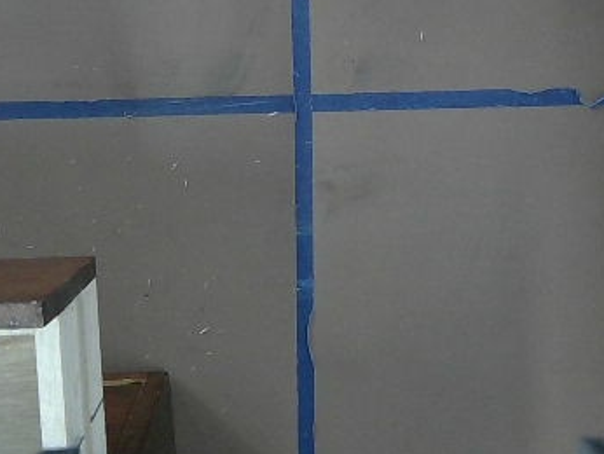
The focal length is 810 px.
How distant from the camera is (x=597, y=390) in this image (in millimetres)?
487

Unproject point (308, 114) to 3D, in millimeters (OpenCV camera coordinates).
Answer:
(3, -63, 448)

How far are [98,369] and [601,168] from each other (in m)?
0.294

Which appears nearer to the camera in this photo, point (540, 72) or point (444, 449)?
point (540, 72)

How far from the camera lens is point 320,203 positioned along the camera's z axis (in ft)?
1.505

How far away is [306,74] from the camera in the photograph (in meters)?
0.443

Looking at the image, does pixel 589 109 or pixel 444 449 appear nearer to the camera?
pixel 589 109

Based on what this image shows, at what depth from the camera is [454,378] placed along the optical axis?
483mm

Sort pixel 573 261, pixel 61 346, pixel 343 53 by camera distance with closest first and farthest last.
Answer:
pixel 61 346 < pixel 343 53 < pixel 573 261

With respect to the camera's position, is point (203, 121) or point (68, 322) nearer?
point (68, 322)

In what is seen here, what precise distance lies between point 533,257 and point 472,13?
14.2 cm

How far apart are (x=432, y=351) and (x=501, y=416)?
5.7 centimetres

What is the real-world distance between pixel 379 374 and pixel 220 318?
0.098m

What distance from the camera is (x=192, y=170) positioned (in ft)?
1.483

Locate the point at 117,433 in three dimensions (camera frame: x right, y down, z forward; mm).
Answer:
(-91, 102, 403)

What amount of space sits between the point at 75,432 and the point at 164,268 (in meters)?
0.165

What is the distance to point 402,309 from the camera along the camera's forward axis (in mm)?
474

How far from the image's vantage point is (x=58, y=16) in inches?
17.00

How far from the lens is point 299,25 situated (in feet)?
1.435

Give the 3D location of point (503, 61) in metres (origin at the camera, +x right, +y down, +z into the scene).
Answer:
(0.111, -0.091, 0.446)

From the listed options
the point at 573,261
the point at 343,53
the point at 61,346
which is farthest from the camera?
the point at 573,261

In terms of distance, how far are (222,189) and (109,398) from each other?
13.1 centimetres

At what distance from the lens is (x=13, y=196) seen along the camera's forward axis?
452mm
